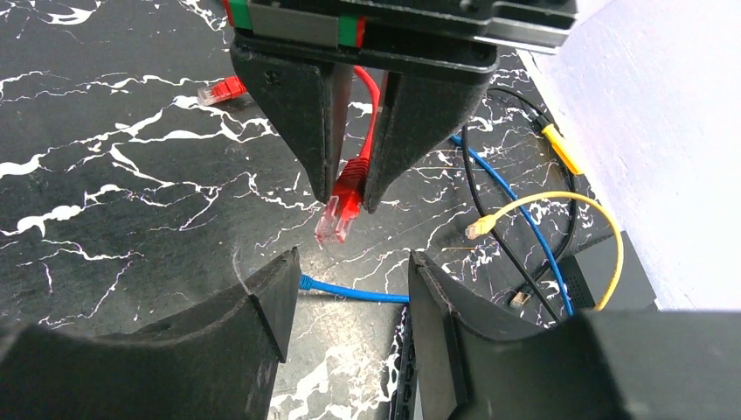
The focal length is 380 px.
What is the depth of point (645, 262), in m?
0.57
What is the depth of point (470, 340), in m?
0.06
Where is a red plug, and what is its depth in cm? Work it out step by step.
Location: (341, 213)
Opposite edges: (331, 196), (360, 208)
Size in the image = sqrt((360 - 331)**2 + (208 - 196)**2) = 31 px
True size ~ 1.2 cm
Distance from the camera = focal length * true size / size in the image = 380 * 1.2 / 31 = 14.7 cm
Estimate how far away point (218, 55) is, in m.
0.30
